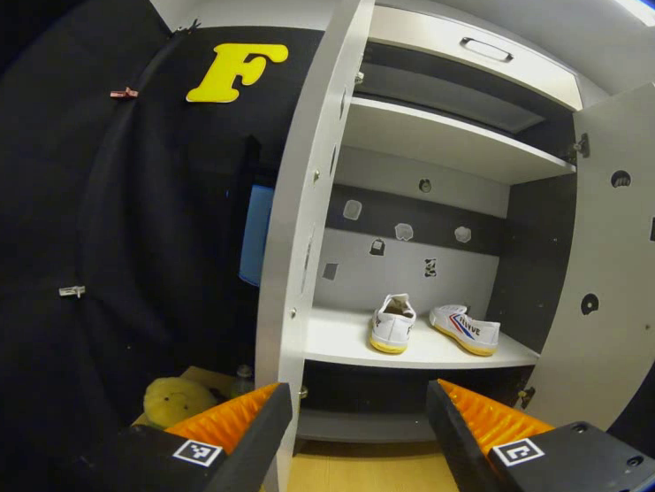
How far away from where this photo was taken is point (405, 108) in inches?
16.98

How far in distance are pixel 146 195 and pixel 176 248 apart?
21.6cm

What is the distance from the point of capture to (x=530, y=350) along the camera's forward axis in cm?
42.6

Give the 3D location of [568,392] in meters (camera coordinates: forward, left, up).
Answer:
(0.278, -0.398, -0.283)

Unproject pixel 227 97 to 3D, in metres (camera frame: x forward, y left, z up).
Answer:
(0.721, 0.320, 0.514)

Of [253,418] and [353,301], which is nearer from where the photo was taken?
[253,418]

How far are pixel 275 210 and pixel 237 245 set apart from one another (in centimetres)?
62.6

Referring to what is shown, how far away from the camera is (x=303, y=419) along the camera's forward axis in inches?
17.23

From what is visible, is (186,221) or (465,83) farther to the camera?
(186,221)

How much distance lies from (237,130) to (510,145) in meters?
0.693

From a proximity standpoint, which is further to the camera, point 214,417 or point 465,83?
point 465,83

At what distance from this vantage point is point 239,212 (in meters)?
0.724

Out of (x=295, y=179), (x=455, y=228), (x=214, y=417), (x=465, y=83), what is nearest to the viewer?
(x=214, y=417)

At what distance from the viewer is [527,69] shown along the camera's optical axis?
36.8cm

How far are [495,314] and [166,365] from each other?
3.294ft

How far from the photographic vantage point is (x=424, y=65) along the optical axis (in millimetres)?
456

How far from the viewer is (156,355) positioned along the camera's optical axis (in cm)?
73.9

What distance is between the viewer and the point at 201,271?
28.69 inches

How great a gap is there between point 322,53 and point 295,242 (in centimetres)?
12.9

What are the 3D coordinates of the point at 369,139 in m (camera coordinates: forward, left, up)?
(0.594, -0.091, 0.275)

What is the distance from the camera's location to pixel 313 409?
0.476 meters

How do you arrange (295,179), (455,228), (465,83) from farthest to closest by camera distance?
(455,228)
(465,83)
(295,179)

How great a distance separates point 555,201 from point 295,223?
1.955 feet
